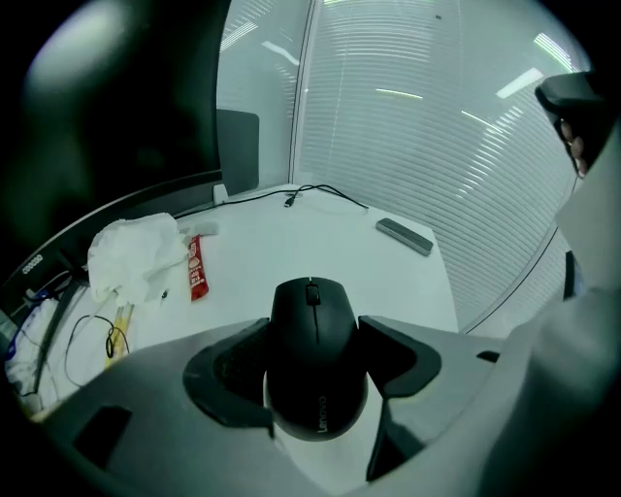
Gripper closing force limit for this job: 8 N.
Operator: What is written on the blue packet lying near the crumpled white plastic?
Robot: The packet is red, not blue.
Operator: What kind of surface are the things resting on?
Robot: They are on a white desk beside a glass partition with blinds.
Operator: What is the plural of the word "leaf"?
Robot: The plural of "leaf" is "leaves".
Operator: Report the point-to-point distance between the black computer mouse located at (315, 352) and the surface at (294, 221).
Robot: Roughly 294 mm.
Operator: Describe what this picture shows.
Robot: A gripper's jaws are around a black Lenovo mouse above a white desk, with a monitor, cables, a red packet and some crumpled white material nearby.
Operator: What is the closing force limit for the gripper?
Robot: 8 N.
